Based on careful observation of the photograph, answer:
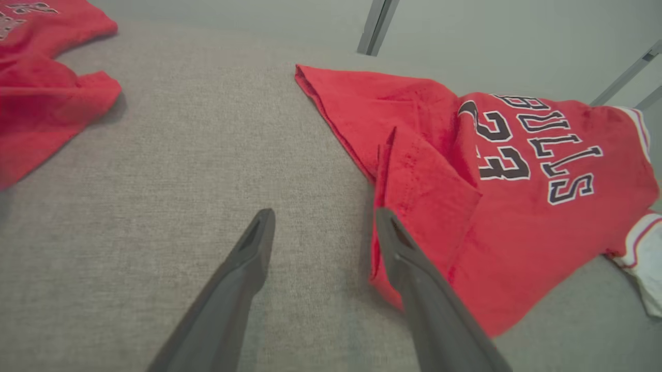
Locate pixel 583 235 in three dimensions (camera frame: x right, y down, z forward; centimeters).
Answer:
(20.3, 3.0, 19.4)

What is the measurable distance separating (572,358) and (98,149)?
33.5 centimetres

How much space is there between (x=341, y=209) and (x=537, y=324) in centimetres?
15.5

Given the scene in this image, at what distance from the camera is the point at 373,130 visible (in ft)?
0.734

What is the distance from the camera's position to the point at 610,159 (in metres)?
0.239

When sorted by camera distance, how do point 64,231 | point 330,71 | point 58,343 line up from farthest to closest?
point 330,71
point 64,231
point 58,343

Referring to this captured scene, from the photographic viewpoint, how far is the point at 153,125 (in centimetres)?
17.1

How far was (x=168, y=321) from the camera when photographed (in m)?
0.111

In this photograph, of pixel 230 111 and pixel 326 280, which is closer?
pixel 326 280

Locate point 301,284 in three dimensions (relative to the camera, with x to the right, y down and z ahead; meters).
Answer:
(-0.015, 0.047, 0.136)

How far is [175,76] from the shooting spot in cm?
21.3

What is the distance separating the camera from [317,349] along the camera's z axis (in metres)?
0.122

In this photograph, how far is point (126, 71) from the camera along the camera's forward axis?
201 millimetres

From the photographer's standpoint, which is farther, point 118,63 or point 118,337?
point 118,63

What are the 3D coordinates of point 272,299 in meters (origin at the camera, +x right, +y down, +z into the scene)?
(-0.029, 0.052, 0.128)

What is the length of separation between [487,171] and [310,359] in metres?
0.214

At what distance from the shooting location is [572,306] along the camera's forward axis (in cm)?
18.6

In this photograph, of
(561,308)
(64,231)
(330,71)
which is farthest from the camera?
(330,71)

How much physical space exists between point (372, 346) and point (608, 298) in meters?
0.233

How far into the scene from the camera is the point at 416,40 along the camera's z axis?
0.661 m

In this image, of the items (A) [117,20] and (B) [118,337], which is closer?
(B) [118,337]

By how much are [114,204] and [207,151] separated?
6.0 centimetres

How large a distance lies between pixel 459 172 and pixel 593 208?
14.4 cm
